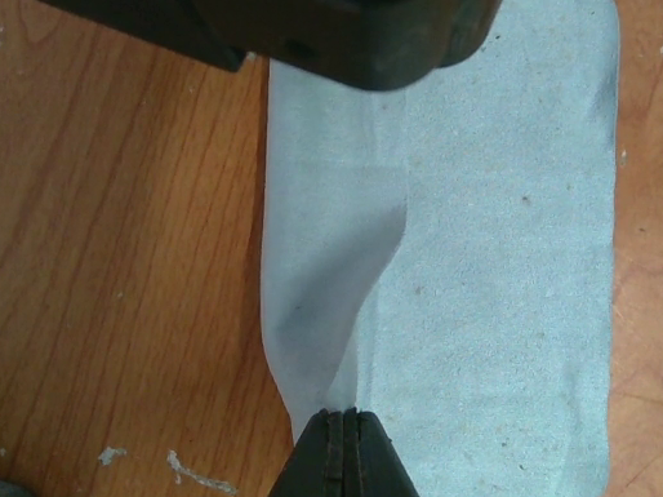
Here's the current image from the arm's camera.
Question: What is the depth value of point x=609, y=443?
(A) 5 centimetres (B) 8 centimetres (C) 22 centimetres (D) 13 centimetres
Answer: (D) 13 centimetres

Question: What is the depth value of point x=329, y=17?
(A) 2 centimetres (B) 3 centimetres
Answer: (B) 3 centimetres

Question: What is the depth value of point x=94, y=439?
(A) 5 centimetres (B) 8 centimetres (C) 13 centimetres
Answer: (C) 13 centimetres

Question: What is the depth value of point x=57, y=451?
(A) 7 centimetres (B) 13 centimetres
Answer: (B) 13 centimetres

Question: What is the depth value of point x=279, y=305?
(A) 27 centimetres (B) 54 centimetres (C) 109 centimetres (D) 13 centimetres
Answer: (D) 13 centimetres

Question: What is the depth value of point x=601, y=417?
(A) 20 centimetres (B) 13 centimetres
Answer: (B) 13 centimetres

